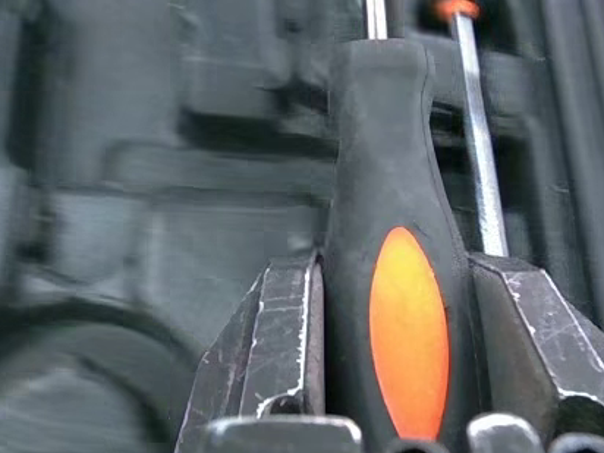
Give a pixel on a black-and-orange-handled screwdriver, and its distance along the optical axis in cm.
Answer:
(393,285), 8.1 cm

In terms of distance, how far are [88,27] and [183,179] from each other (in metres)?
0.047

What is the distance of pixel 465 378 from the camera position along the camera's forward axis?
75 mm

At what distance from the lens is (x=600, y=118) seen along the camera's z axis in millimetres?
134

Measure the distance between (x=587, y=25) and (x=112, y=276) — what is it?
0.417 ft

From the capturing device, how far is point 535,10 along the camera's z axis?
0.147 meters

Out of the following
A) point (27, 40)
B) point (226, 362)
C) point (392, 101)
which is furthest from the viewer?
point (27, 40)

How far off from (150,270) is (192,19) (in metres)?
0.058

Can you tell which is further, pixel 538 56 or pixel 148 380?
pixel 538 56

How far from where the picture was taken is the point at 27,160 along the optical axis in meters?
0.120

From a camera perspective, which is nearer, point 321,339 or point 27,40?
point 321,339

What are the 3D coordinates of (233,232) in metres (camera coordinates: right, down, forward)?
(-0.013, 0.001, 0.115)

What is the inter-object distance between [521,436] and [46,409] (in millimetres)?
83

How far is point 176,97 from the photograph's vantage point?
142 millimetres

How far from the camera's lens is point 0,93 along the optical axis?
0.394 feet

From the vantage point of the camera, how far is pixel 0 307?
10.6 cm

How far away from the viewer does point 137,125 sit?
13.7 cm

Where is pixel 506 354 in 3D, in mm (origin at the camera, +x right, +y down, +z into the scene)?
(26, 16, 71)
